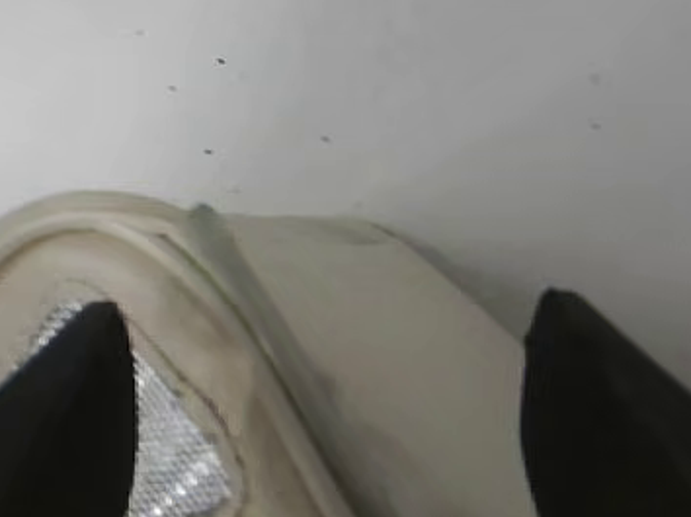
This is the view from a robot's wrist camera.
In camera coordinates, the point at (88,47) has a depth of 290 mm.
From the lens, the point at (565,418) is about 105 mm away.
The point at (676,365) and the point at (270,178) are 117 mm apart.
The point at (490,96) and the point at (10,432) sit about 180 mm from each other.
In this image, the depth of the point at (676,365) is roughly 233 mm.
